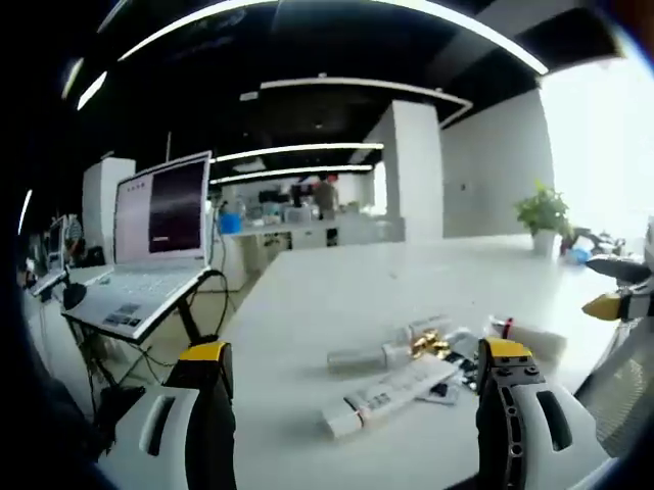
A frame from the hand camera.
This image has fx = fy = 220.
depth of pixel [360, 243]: 54.0 in
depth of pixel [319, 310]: 18.8 in
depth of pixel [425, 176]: 107.1 in
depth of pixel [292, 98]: 95.5 in
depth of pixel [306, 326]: 16.3 in
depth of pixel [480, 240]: 47.3 in
